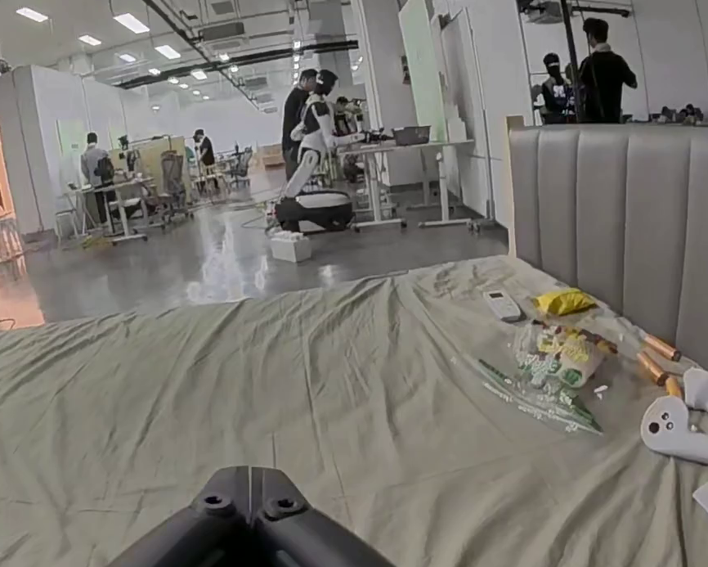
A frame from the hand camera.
From where the picture was taken, the point at (469,306) is about 0.97 metres away.
Of the point at (437,321) and the point at (8,127), the one in front from the camera's view is the point at (437,321).
The nearer to the camera, of the point at (17,382) and the point at (487,228), is the point at (17,382).
The camera is separated from the point at (616,114) by 3.57 metres.
In camera coordinates, the point at (407,245) has a depth of 3.55 metres.
A straight line from the point at (487,228) to the point at (17,382) would be 3.62 metres long.
Going straight from the point at (407,245) to the point at (469,306) covers 2.61 metres.
